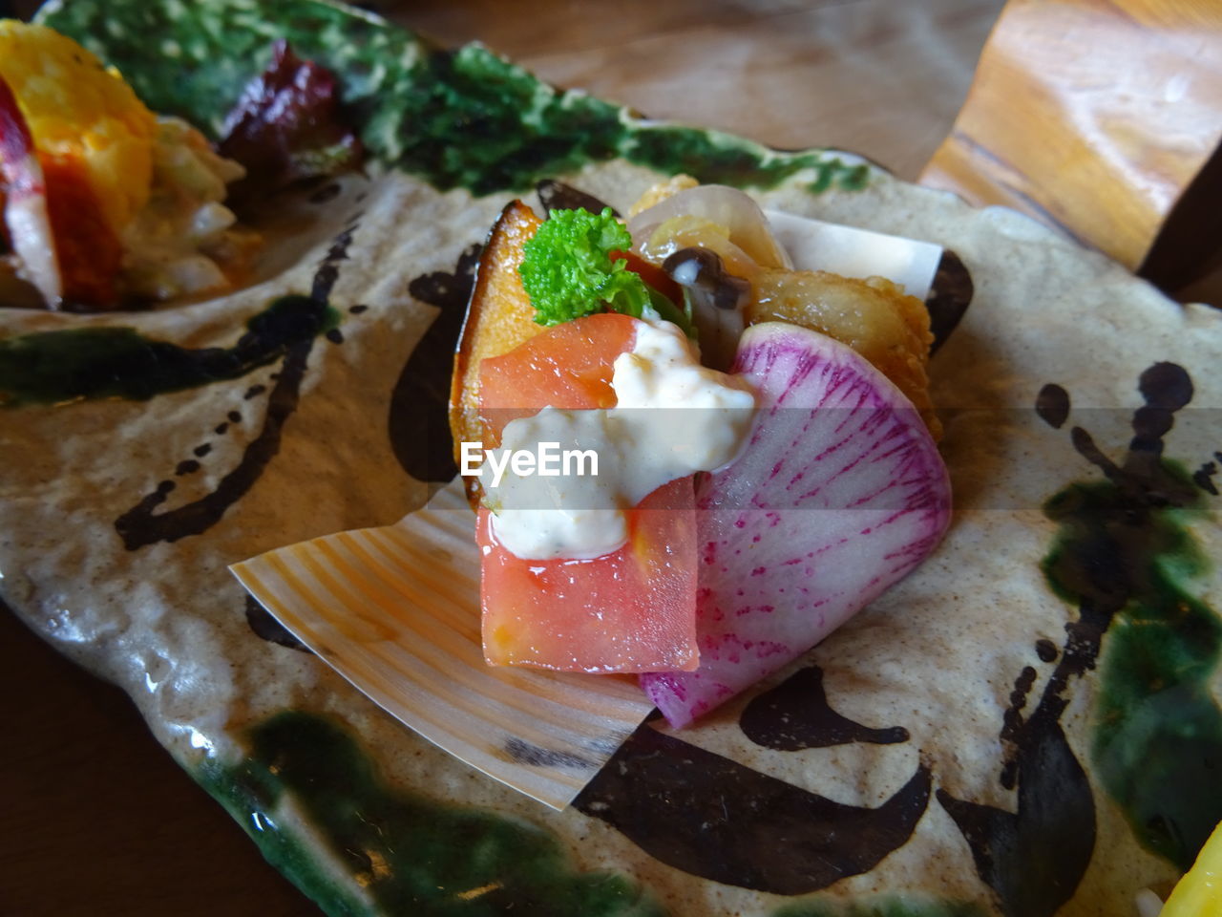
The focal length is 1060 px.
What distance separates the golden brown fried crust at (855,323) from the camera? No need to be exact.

5 inches, roughly.

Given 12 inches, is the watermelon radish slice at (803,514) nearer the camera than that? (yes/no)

yes

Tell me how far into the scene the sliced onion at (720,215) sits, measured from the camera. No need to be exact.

About 6 inches from the camera.

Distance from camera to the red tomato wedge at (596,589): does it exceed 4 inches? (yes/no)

yes

